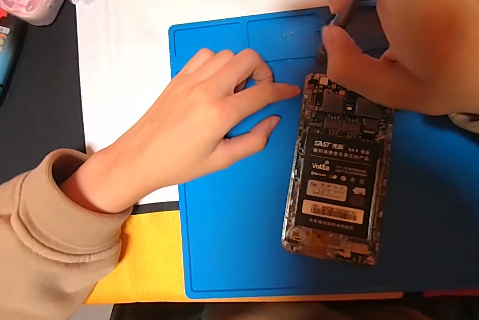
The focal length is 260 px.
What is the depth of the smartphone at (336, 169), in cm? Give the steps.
Opposite edges: (352, 92), (326, 260)
Real size parallel to the image plane ≈ 13.2 cm
Size in the image = √((352 - 326)² + (260 - 92)²) = 170 px
Distance from the camera = focal length · real size / size in the image = 260 · 13.2 / 170 = 20.2 cm
